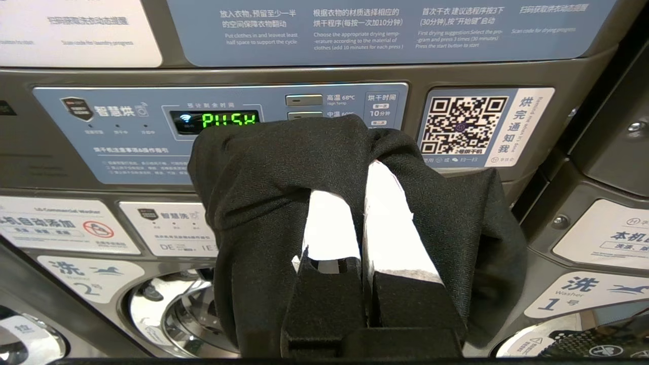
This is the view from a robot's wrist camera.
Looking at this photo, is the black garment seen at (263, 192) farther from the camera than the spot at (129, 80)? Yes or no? no
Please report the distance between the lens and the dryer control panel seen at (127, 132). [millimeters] It's about 272 mm away.
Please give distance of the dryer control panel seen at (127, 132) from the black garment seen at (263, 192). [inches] Around 8.0 in.
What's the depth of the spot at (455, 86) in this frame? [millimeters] It's about 257 mm away.
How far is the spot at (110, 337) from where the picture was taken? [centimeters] Somewhere near 75.7 cm.
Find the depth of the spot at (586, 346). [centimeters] Somewhere near 61.8 cm.
